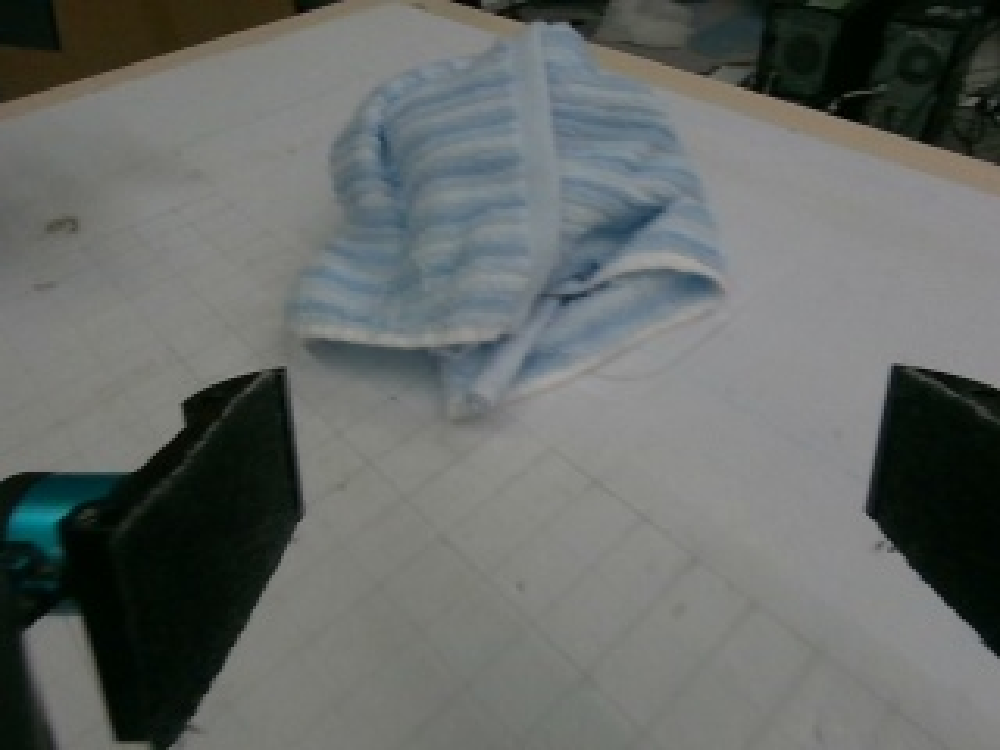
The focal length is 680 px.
The span of the towel at [507, 201] from edge to edge is 175 millimeters.
From the viewpoint of this photo, the towel at [507, 201] is 243 millimeters away.
